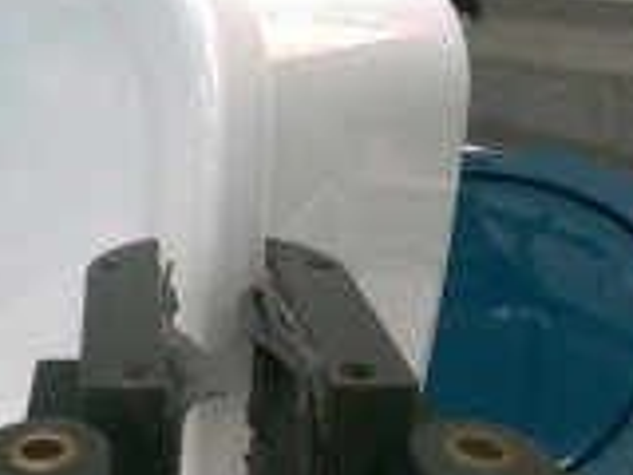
the spot at [532, 69] camera depth (centimeters) = 187.0
the blue-lidded container at pixel [583, 326] z distance from camera (centimeters) = 23.3
the spot at [563, 53] or the spot at [314, 338] nearer camera = spot at [314, 338]
viewer distance to the spot at [61, 275] (centimeters) = 14.3
3D distance between the blue-lidded container at pixel [583, 326] and the spot at [563, 53] (centimeters) = 172.9
the spot at [290, 370] → the spot at [314, 338] length (centimeters) = 0.5
camera distance the spot at [290, 370] minus the spot at [73, 473] (centimeters) = 2.2
the spot at [627, 267] observed depth (centimeters) = 24.5
